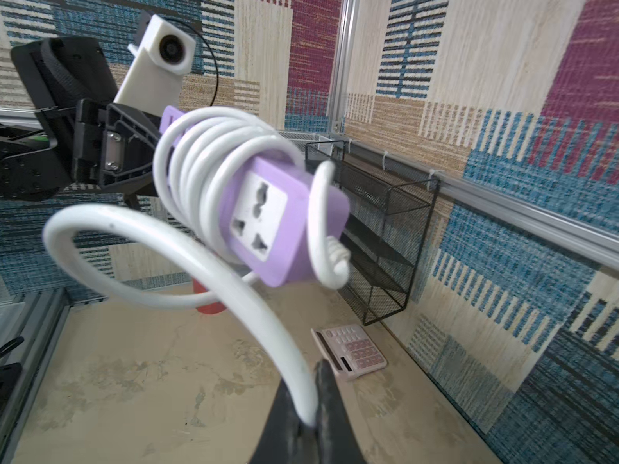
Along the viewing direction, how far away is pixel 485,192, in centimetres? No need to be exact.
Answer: I'd say 42 cm.
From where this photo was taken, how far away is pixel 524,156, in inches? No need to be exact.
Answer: I'd say 16 in.
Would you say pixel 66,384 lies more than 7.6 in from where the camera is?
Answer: Yes
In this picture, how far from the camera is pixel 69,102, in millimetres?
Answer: That's 248 mm.
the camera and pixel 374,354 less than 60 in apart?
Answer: Yes
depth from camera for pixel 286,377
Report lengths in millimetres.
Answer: 69 mm from the camera.
